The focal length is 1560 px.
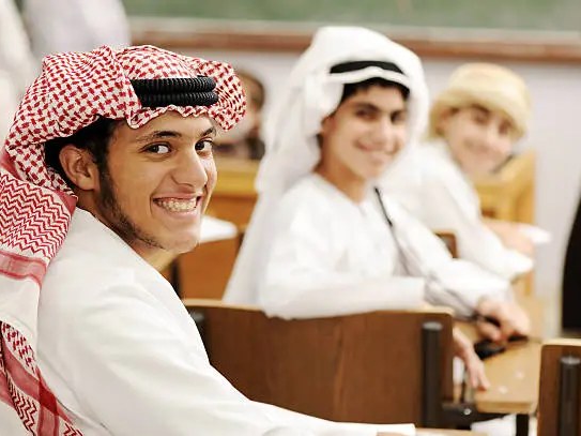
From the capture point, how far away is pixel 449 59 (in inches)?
323

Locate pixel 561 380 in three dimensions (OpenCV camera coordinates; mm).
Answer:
(453, 272, 2601)

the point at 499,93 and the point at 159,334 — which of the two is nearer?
the point at 159,334

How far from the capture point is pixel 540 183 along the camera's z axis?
8196 mm

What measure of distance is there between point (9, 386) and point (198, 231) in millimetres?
374

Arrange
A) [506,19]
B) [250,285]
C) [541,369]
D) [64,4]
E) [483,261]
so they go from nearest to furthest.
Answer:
[541,369]
[250,285]
[483,261]
[64,4]
[506,19]

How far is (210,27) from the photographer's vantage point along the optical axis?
28.3 feet

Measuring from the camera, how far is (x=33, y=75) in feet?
16.6

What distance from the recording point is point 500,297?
4.03 m

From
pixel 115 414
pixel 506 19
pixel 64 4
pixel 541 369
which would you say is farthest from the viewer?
pixel 506 19

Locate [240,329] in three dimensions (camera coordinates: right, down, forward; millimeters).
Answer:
(-99, 220, 3074)

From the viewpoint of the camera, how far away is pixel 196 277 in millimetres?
5568

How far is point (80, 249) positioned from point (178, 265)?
2673 millimetres

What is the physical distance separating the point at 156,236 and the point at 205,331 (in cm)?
87

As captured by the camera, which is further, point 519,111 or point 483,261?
point 519,111

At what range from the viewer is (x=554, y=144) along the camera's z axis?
8.14m

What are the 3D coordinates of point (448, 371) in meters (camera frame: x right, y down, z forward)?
(0.30, 0.29, 2.97)

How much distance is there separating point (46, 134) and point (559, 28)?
6.26m

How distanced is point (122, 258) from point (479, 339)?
173 cm

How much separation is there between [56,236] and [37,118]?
0.16 m

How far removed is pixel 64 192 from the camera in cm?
221

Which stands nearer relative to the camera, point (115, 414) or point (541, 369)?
point (115, 414)

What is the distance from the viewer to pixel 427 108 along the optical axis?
3.97 meters
